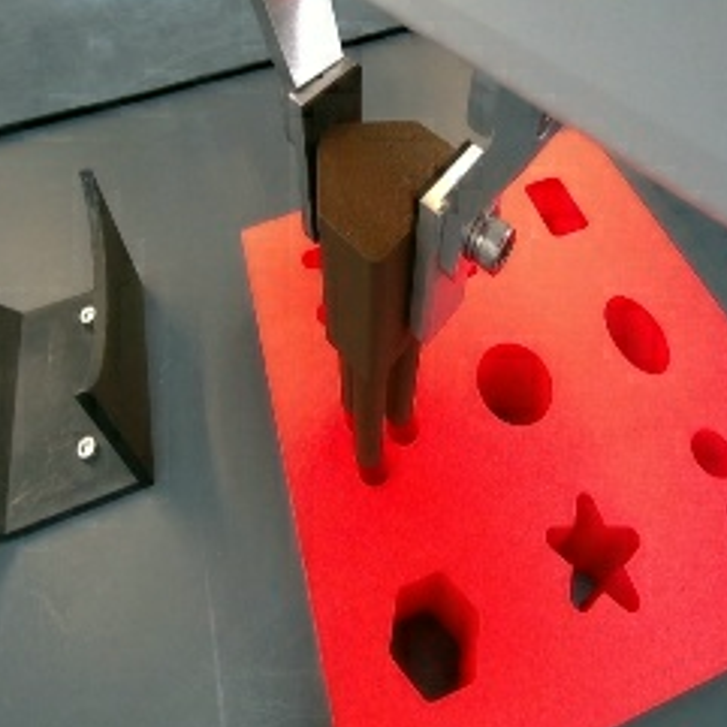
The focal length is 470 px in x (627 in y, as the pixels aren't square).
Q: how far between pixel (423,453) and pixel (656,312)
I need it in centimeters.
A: approximately 13.6 centimeters
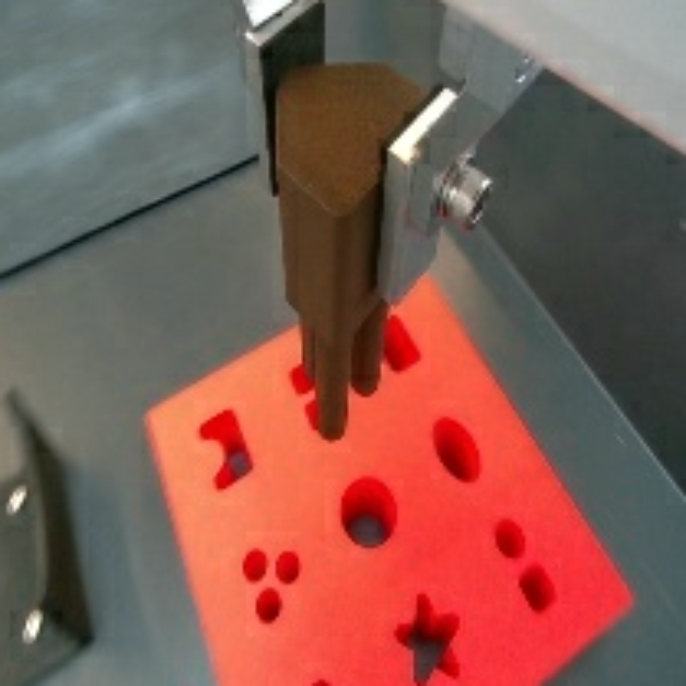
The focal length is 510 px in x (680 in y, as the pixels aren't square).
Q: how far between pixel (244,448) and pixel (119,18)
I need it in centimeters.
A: approximately 33.9 centimeters
